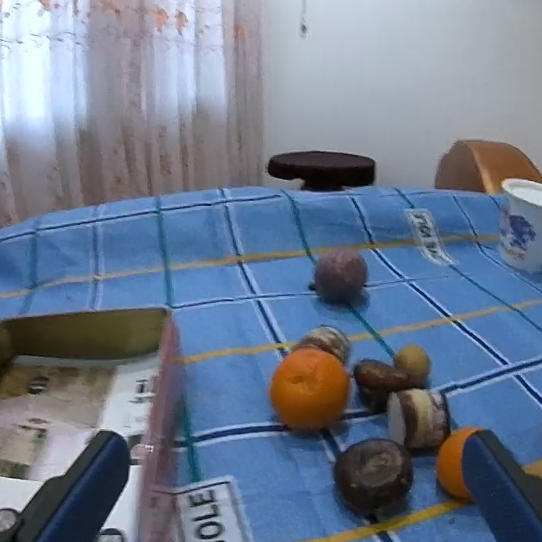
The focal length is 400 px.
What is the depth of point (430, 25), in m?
1.876
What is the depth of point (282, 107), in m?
2.349
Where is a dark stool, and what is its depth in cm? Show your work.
Location: (322, 172)
Endpoints: (267, 171), (375, 171)
Span in pixels = 375 - 267 = 108 px
Real span ≈ 57.8 cm
Distance from the camera = focal length · real span / span in pixels = 400 · 57.8 / 108 = 214.1 cm
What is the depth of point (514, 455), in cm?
20.4
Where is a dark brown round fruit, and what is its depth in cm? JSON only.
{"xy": [372, 470], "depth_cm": 17.4}
